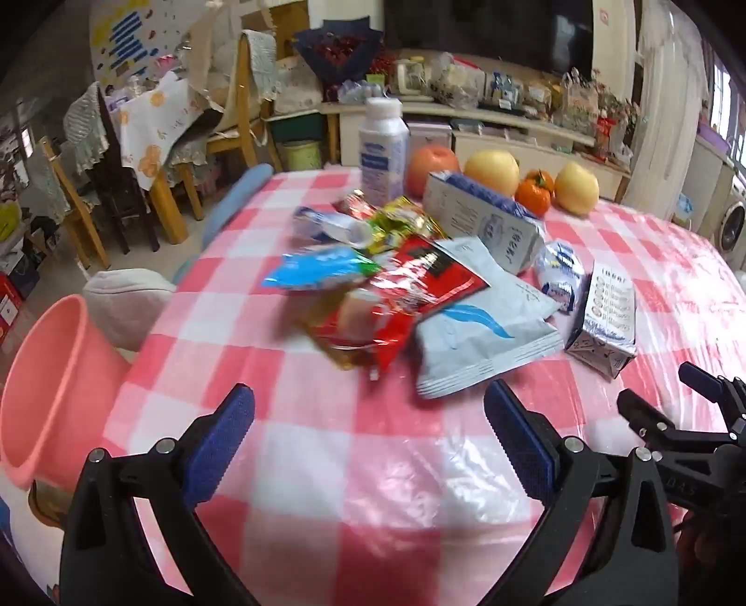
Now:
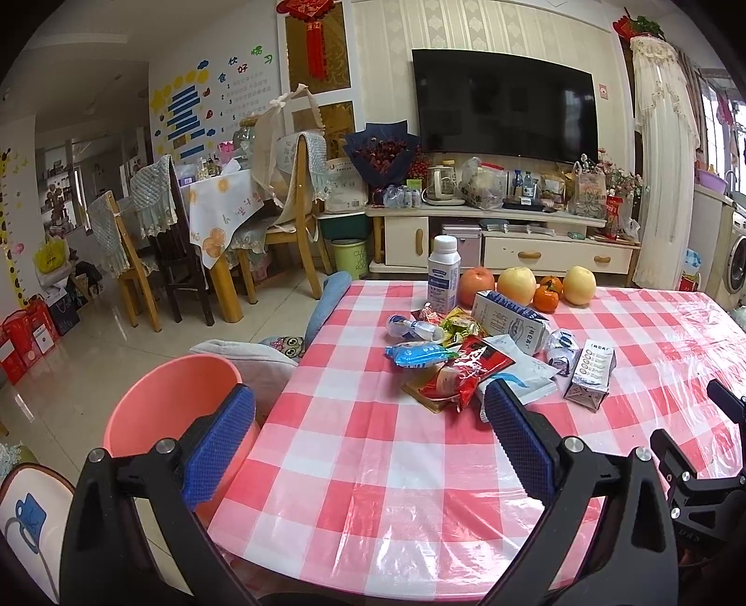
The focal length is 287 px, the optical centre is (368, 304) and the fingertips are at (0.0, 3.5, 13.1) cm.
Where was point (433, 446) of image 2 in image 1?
[332, 436]
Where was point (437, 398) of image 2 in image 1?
[342, 345]
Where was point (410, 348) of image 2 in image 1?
[305, 256]
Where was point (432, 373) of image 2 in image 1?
[336, 301]
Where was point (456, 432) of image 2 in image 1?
[377, 409]
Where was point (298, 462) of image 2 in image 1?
[144, 444]
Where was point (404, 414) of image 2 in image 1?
[291, 370]
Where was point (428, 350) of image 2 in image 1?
[328, 258]
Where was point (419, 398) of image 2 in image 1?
[319, 342]
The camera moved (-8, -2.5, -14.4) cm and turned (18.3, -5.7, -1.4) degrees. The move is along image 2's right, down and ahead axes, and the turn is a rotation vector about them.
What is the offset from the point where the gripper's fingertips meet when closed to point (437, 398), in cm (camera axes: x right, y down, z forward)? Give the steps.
In image 1: (342, 345)
Lens distortion: too large to triangulate
Depth ≈ 31.4 cm
Right of the camera ≈ 8.0 cm
Down from the camera ≈ 10.9 cm
Offset = (right, down, depth) − fingertips = (8.0, 10.9, 31.4) − (0.0, 3.5, 13.1) = (8.0, 7.4, 18.3) cm
If I closed now, would that point be between the fingertips? no
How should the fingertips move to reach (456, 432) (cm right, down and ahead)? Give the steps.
In image 1: (377, 409)
Lens distortion: too large to triangulate
Depth ≈ 28.4 cm
Right of the camera ≈ 9.8 cm
Down from the camera ≈ 14.2 cm
Offset = (right, down, depth) − fingertips = (9.8, 14.2, 28.4) − (0.0, 3.5, 13.1) = (9.8, 10.7, 15.3) cm
If I closed now, would that point be between the fingertips? no
